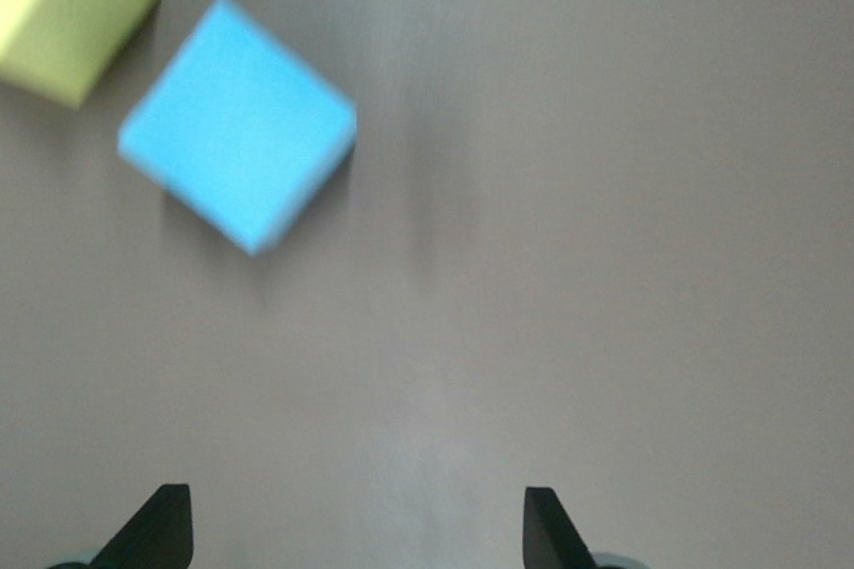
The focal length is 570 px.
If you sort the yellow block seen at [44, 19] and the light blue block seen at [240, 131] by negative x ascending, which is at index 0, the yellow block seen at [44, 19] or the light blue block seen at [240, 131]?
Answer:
the light blue block
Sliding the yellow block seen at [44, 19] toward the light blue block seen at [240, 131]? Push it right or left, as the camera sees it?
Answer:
right
